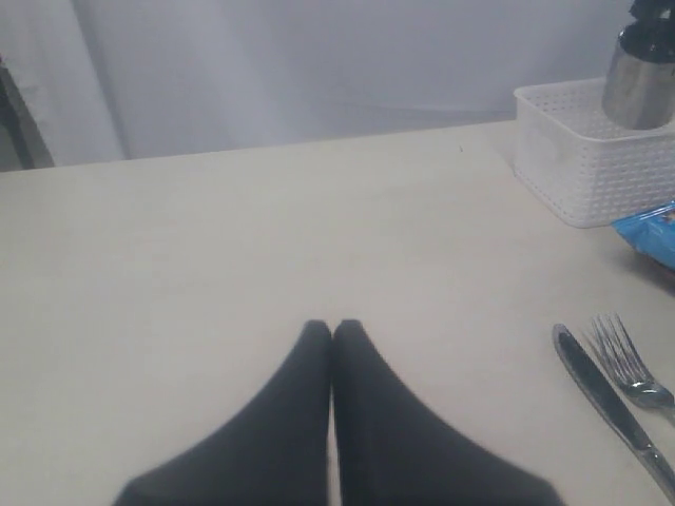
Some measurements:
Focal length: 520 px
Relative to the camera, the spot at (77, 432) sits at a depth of 13.2 inches.
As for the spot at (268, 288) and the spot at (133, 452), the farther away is the spot at (268, 288).
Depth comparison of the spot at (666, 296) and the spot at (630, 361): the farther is the spot at (666, 296).
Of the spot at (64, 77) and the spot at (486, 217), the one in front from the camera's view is the spot at (486, 217).
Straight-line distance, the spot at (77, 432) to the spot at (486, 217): 14.9 inches.
